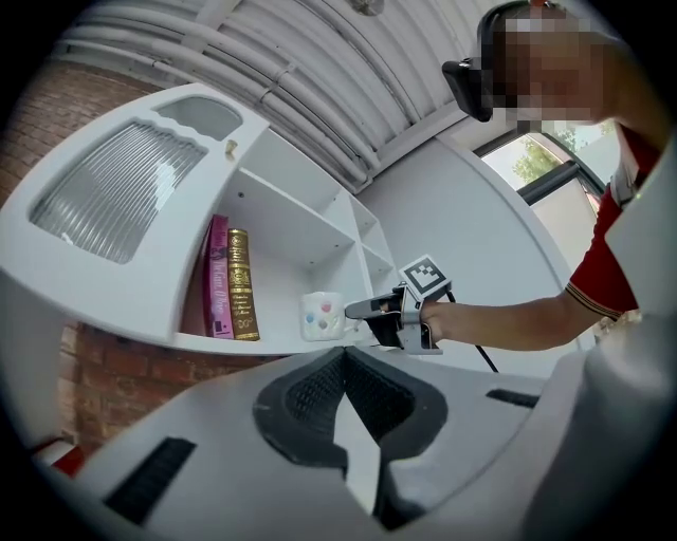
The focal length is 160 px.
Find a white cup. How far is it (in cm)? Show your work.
Position in the image: (321, 316)
Opposite edges: (327, 292), (331, 339)
Span in pixels = sqrt((331 - 327)^2 + (339 - 292)^2) = 47 px
True span ≈ 9.0 cm
Depth = focal length * true span / span in pixels = 160 * 9.0 / 47 = 30.6 cm
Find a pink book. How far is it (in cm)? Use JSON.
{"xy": [216, 277], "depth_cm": 22.9}
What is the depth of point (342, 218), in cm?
60.5
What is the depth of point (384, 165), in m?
1.335
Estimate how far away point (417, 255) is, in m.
0.991
